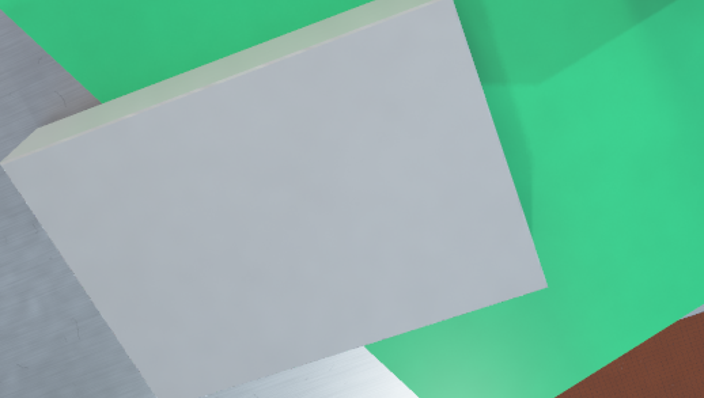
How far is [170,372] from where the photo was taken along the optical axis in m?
0.323

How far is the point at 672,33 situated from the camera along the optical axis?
290mm

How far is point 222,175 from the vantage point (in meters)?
0.283

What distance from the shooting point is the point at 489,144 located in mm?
275

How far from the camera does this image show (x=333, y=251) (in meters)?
0.296

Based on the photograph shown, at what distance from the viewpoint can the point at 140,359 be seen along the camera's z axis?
0.321 meters

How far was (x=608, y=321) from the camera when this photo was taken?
349 millimetres

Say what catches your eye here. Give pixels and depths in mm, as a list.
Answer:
- box (287,199): 287 mm

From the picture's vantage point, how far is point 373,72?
0.265m
